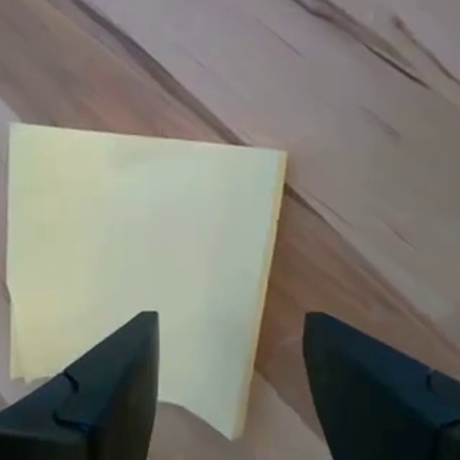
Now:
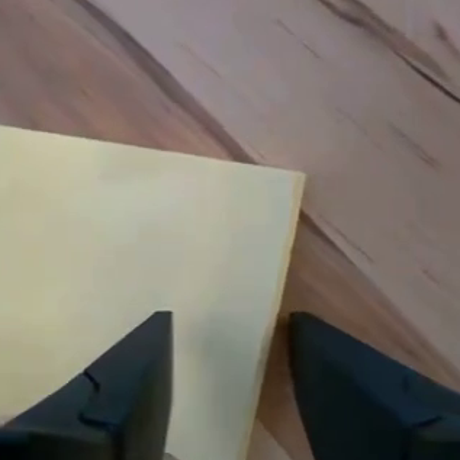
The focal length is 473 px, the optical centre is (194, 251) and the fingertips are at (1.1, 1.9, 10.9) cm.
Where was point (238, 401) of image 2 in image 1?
[237, 358]
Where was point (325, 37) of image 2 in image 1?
[299, 31]
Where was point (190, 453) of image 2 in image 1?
[197, 404]
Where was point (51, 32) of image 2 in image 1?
[63, 40]
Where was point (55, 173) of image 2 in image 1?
[73, 163]
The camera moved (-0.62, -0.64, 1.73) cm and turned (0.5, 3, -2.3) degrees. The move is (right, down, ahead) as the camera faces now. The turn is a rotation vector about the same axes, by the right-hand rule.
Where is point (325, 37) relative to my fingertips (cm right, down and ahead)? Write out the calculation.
In image 1: (299, 31)
Lens distortion: small
Without the rotation = (299, 31) rotated by (-0.5, -3, 2.3) degrees = (281, 42)
Shift in x = 281 - 325 = -44 px
Pixels from centre = 281 - 194 = 87 px
Depth = (focal length * move right - pixels from centre * move ahead) / shift = (473 * (-0.62) - 87 * 1.73) / (-44) = (-293.26 - 150.51) / (-44) = -443.77 / (-44) = 10.1 cm
Right of the camera = (x - centre x) * depth / focal length = (325 - 194) * 10.1 / 473 = 2.8 cm
Down from the camera = (y - centre y) * depth / focal length = (37 - 251) * 10.1 / 473 = -4.6 cm
Offset = (right, down, depth) - fingertips = (2.8, -4.6, 10.1) - (1.1, 1.9, 10.9) = (1.7, -6.5, -0.8) cm
Between the fingers? no
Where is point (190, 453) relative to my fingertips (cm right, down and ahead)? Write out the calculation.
In image 1: (197, 404)
Lens distortion: small
Without the rotation = (197, 404) rotated by (-0.5, -3, 2.3) degrees = (166, 408)
Shift in y = 408 - 453 = -45 px
Pixels from centre = 408 - 251 = 157 px
Depth = (focal length * move down - pixels from centre * move ahead) / shift = (473 * (-0.64) - 157 * 1.73) / (-45) = (-302.72 - 271.61) / (-45) = -574.33 / (-45) = 12.8 cm
Right of the camera = (x - centre x) * depth / focal length = (190 - 194) * 12.8 / 473 = -0.1 cm
Down from the camera = (y - centre y) * depth / focal length = (453 - 251) * 12.8 / 473 = 5.5 cm
Offset = (right, down, depth) - fingertips = (-0.1, 5.5, 12.8) - (1.1, 1.9, 10.9) = (-1.2, 3.6, 1.9) cm
Between the fingers? no
